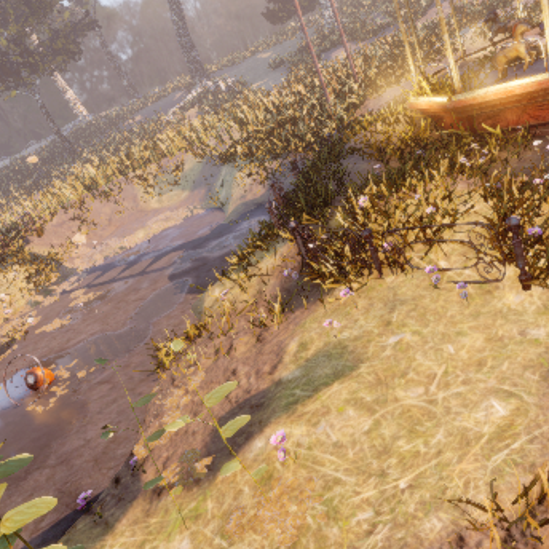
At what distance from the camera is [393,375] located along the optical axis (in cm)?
536

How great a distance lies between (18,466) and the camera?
3.99 metres

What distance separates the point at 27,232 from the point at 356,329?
18.4m

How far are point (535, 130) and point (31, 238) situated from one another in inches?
734

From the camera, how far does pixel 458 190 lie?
8331 millimetres

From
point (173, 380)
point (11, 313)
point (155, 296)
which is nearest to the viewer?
point (173, 380)

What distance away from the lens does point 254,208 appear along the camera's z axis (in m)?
17.2

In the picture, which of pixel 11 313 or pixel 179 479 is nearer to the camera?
pixel 179 479

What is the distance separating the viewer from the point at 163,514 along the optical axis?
17.9 ft

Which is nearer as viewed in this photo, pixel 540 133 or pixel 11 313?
pixel 540 133

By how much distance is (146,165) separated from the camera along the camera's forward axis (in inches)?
1016

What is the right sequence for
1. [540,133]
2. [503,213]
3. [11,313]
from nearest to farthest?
[503,213] → [540,133] → [11,313]

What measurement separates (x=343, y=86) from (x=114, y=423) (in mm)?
16700

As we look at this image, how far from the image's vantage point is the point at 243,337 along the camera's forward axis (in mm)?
8302

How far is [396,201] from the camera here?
28.7ft

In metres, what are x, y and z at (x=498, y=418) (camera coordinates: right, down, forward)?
(1.96, 1.27, 4.26)

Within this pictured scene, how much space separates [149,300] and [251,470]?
8.32m

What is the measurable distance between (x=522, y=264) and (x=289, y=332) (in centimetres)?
341

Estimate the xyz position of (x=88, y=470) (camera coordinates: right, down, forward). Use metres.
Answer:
(-2.60, 2.78, 7.14)

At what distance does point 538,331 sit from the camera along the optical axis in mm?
5078

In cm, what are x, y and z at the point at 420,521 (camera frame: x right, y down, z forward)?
(111, 188, 368)

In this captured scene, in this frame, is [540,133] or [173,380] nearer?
[173,380]

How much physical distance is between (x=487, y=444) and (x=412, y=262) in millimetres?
3423
